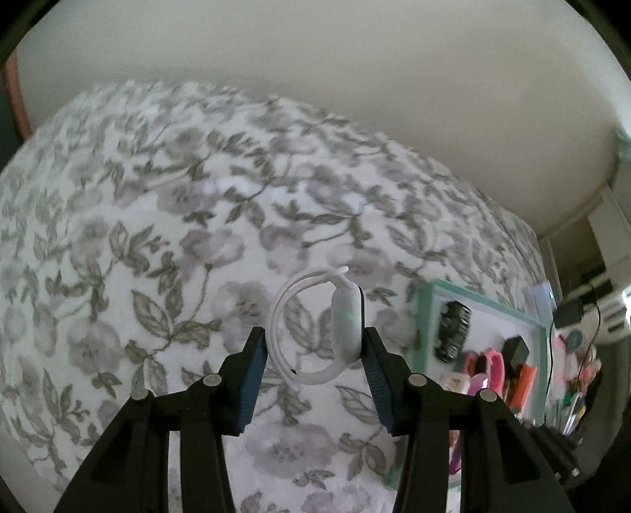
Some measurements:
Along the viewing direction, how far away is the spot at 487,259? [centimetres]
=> 34cm
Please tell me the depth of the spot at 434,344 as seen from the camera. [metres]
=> 0.24m
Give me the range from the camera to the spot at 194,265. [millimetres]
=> 219mm
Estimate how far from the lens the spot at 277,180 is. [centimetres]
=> 29cm
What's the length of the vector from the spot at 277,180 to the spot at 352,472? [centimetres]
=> 33cm
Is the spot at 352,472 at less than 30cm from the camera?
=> Yes
